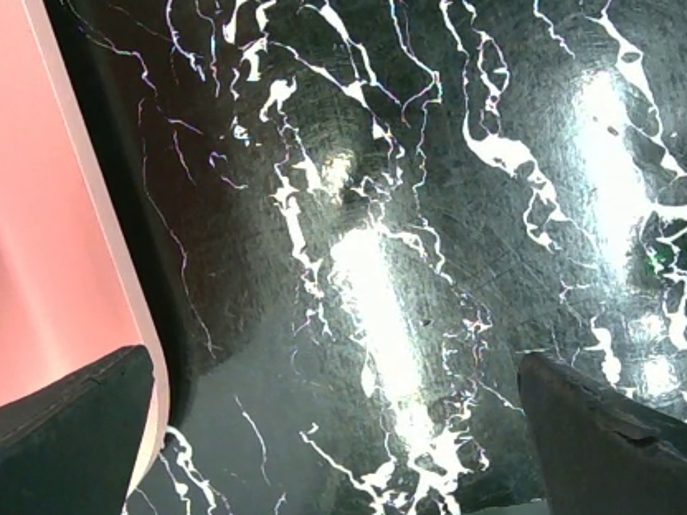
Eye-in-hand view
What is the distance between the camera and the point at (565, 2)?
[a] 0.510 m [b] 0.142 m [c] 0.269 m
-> [c] 0.269 m
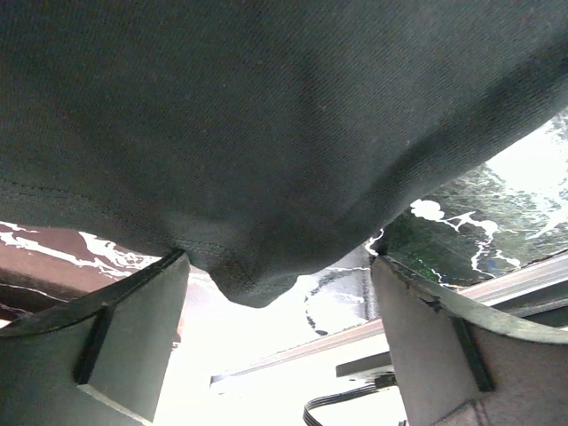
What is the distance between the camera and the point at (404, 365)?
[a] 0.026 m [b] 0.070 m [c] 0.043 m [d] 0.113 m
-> [d] 0.113 m
